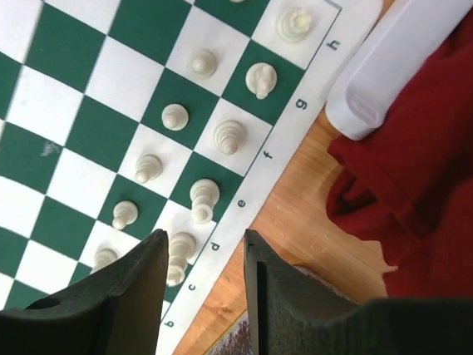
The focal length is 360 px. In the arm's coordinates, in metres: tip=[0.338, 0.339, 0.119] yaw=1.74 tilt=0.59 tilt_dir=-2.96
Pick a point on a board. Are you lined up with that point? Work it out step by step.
Board: at (25, 82)
Going straight down, the gripper lands at: (211, 185)
Error right in the image ≈ -0.111 m
Error up in the image ≈ 0.064 m
Image right, in the arm's axes = (cos(yaw), sin(yaw)) = (cos(1.74), sin(1.74)) = (-0.168, 0.986)
Image up, in the arm's axes = (-sin(yaw), cos(yaw)) = (-0.986, -0.168)
Move = error right * image right + error up * image up = -0.111 * (-0.168, 0.986) + 0.064 * (-0.986, -0.168) = (-0.044, -0.120) m
Goal = tip + move = (0.338, 0.339) + (-0.044, -0.120) = (0.294, 0.219) m
Distance to move = sqrt((-0.044)^2 + (-0.120)^2) = 0.128 m
Lined up (within 0.02 m)? 0.128 >= 0.02, so no
